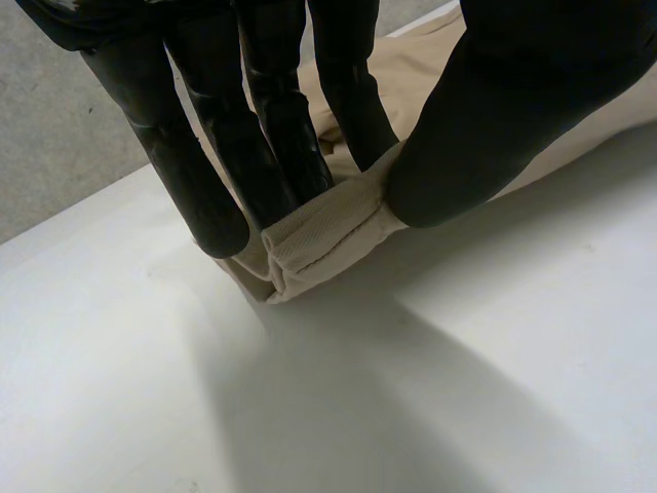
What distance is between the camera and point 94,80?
1.817 ft

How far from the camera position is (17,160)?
1.777 feet

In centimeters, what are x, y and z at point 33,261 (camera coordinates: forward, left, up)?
(44.1, 32.7, -1.3)

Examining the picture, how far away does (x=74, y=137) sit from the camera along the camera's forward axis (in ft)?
1.849

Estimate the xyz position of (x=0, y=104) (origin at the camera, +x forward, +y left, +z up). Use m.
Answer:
(0.514, 0.423, 0.187)

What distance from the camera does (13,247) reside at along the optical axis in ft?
1.712

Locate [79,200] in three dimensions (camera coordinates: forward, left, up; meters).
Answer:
(0.591, 0.369, 0.073)

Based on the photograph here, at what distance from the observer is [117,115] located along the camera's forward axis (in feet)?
1.906

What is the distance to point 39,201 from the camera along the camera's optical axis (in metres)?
0.569

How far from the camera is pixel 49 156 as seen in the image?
557mm

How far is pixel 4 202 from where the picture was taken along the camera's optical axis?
55.0 cm

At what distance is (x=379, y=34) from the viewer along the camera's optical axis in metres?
0.749
